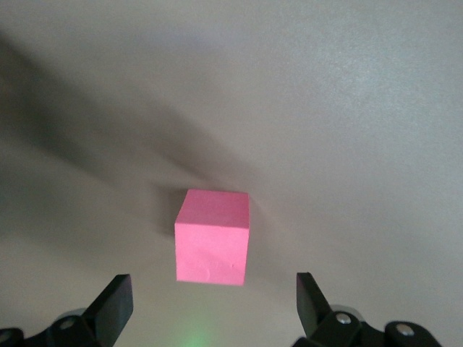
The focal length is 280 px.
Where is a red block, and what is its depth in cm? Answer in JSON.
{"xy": [213, 245], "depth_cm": 22.2}
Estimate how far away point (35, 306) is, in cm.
34.1
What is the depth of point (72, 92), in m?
0.235
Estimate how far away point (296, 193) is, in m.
0.267
